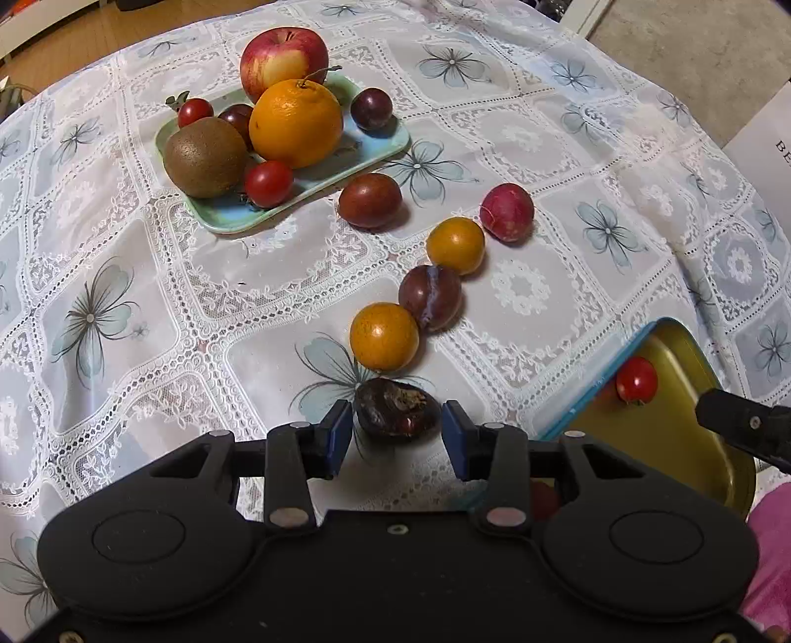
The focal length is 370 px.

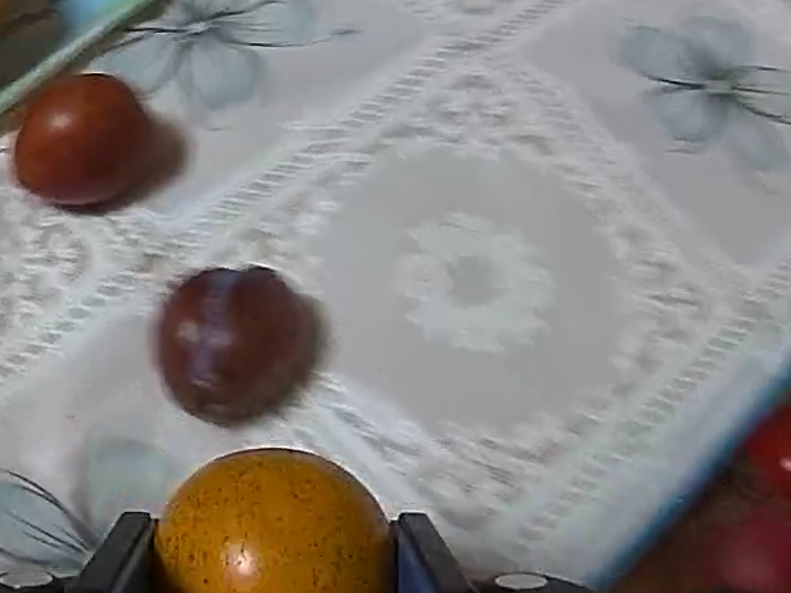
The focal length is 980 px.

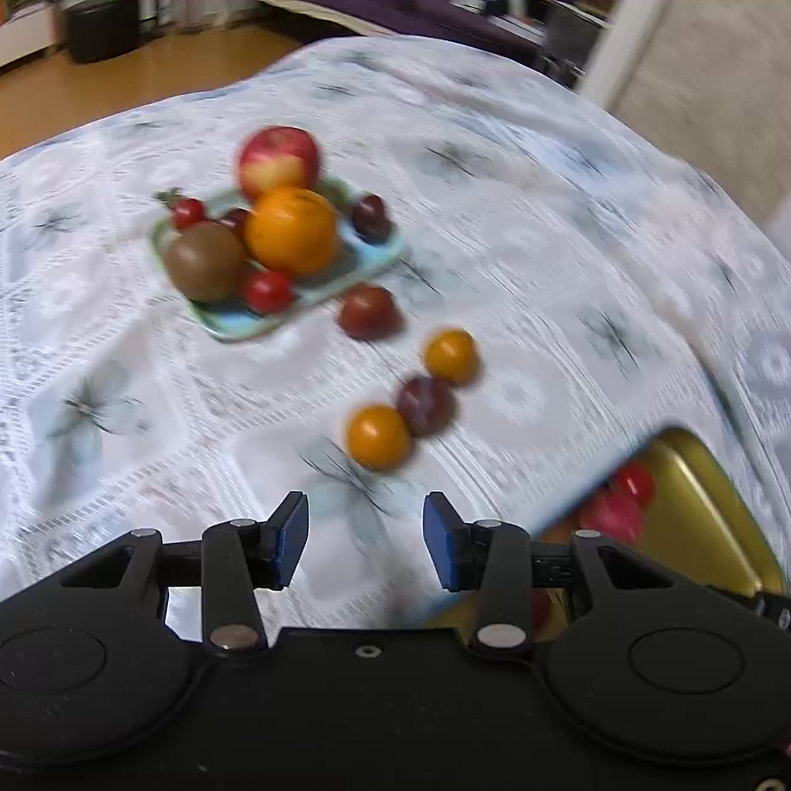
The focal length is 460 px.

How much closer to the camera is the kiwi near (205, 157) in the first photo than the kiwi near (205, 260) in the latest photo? 8.8 cm
